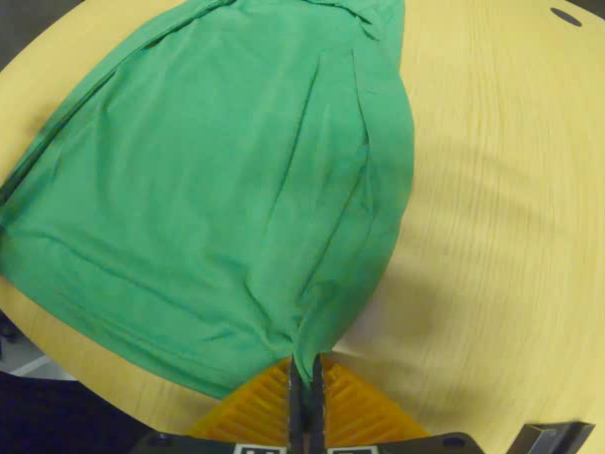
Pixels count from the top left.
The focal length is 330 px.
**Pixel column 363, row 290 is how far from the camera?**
152 millimetres.

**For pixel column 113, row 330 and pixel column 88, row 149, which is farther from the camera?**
Pixel column 88, row 149.

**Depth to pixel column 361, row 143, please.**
182 millimetres.

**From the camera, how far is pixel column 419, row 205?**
166 millimetres.

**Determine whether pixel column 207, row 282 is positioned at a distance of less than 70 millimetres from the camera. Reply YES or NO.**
NO.

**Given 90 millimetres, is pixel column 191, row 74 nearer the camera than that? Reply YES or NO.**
NO.

